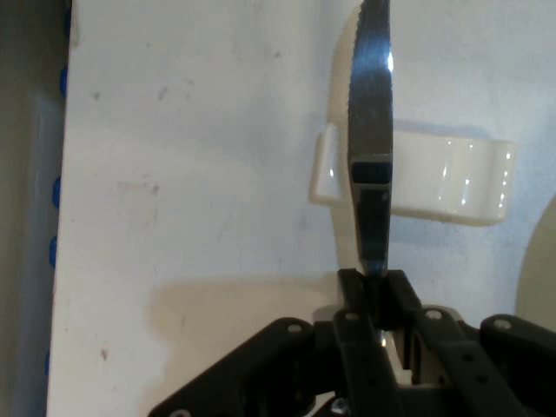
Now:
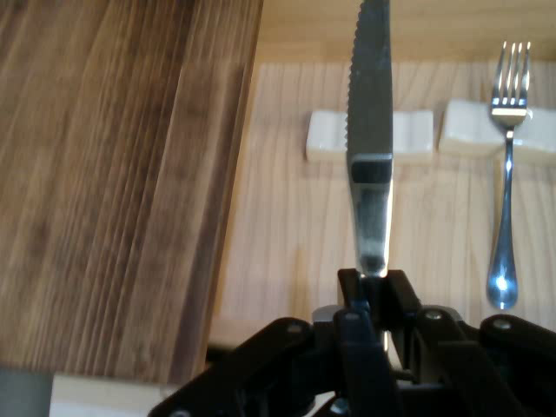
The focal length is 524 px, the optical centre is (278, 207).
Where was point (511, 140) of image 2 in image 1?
out of view
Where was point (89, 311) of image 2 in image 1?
out of view
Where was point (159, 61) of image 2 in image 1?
out of view
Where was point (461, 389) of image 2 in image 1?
on the gripper
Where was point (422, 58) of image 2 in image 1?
out of view
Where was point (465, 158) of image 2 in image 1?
out of view
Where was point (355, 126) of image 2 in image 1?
moved
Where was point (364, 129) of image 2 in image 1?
moved
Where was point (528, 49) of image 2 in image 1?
out of view
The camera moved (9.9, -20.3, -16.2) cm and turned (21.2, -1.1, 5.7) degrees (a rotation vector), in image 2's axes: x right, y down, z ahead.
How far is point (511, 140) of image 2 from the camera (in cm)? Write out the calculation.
Same point in image 1: out of view, so can't triangulate
Depth by eye ≈ 42.2 cm
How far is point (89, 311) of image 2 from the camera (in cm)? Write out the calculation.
Same point in image 1: out of view, so can't triangulate
Depth by eye ≈ 32.6 cm
